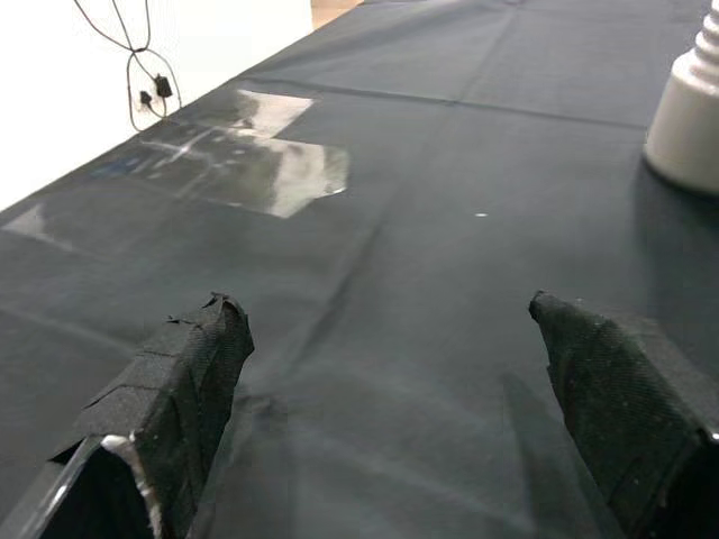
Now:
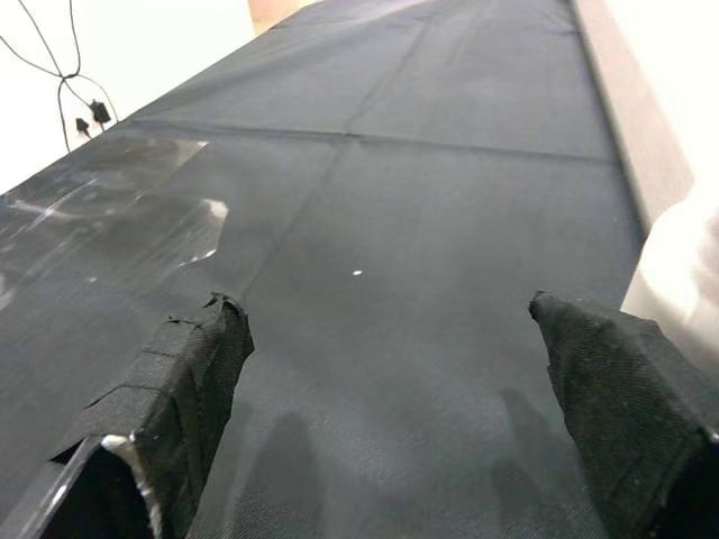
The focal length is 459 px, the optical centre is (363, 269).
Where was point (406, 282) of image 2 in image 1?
[532, 226]
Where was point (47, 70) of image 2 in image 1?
[120, 43]
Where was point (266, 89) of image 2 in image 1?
[367, 57]
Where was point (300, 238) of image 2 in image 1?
[424, 184]
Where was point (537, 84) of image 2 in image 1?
[636, 67]
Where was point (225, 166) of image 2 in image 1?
[339, 121]
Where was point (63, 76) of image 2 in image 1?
[133, 50]
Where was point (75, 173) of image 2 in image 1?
[199, 119]
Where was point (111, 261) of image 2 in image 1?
[250, 191]
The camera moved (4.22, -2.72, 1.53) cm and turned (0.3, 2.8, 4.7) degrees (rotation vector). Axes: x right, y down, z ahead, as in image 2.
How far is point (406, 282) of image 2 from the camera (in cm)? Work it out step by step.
In image 1: (532, 226)
Lens distortion: small
Without the rotation = (532, 226) rotated by (-0.3, -2.8, -4.7) degrees = (503, 217)
Shift in x = 503 − 406 = 97 px
Pixels from centre = 503 − 363 = 140 px
Depth = (focal length × move right − pixels from centre × move ahead) ÷ shift = (459 × 4.22 − 140 × 1.53) ÷ 97 = (1936.98 − 214.2) ÷ 97 = 1722.78 ÷ 97 = 17.8 cm
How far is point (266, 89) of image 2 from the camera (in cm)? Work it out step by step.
In image 1: (367, 57)
Lens distortion: small
Without the rotation = (367, 57) rotated by (-0.3, -2.8, -4.7) degrees = (327, 61)
Shift in x = 327 − 266 = 61 px
Pixels from centre = 327 − 363 = -36 px
Depth = (focal length × move right − pixels from centre × move ahead) ÷ shift = (459 × 4.22 − (-36) × 1.53) ÷ 61 = (1936.98 − (-55.08)) ÷ 61 = 1992.06 ÷ 61 = 32.7 cm
